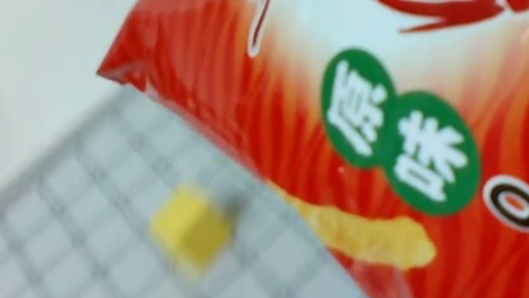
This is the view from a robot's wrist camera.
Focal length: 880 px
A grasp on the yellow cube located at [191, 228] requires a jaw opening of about 4.7 centimetres.
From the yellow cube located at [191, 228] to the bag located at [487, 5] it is 47.3 centimetres.
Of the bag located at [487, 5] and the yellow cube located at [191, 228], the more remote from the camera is the yellow cube.
